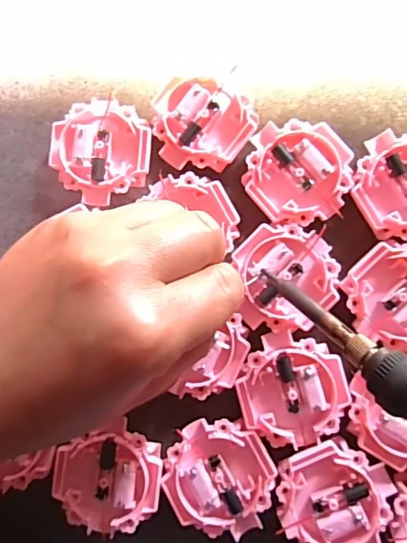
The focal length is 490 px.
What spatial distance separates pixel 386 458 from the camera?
0.805 feet

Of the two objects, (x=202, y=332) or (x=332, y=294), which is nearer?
(x=202, y=332)

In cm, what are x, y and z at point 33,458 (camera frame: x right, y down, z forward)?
(-8.5, 9.1, 24.9)

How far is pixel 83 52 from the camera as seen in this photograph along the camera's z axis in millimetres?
269

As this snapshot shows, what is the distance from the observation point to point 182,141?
0.826ft

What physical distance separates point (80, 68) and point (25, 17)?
4.4cm

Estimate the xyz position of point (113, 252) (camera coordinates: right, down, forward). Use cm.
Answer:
(-3.0, -0.7, 16.5)

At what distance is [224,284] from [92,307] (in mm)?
52

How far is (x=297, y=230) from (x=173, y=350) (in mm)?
111

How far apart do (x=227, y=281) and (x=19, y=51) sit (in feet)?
0.624

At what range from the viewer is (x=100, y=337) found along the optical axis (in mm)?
158

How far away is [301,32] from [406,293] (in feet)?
0.493

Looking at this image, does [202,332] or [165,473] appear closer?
[202,332]

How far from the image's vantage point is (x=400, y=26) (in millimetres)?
262

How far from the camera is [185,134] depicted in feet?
0.825

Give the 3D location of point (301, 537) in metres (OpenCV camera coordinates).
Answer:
(0.046, 0.125, 0.245)

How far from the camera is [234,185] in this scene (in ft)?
0.859

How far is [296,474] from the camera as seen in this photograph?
0.805 feet

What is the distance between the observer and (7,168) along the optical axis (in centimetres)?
26.7
